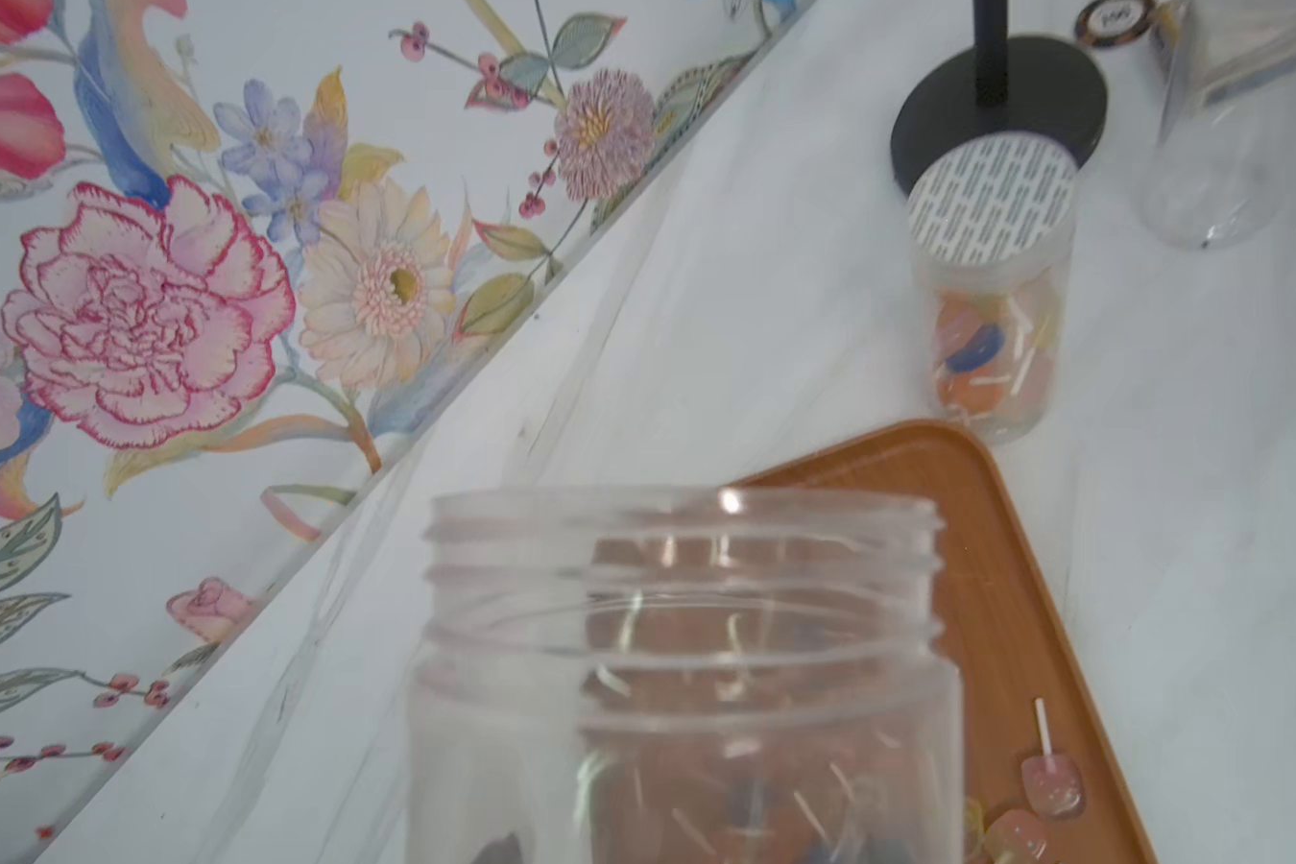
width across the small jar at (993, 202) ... 50 mm
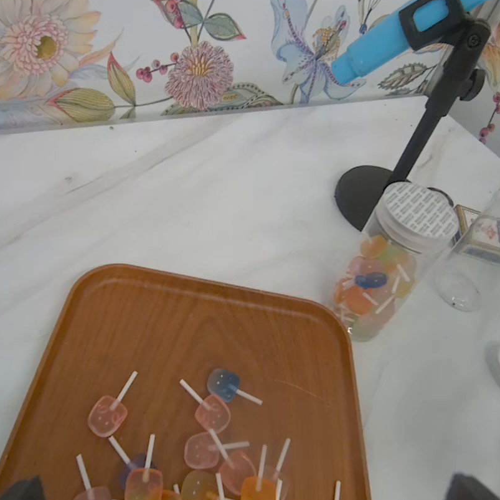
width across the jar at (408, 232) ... 47 mm
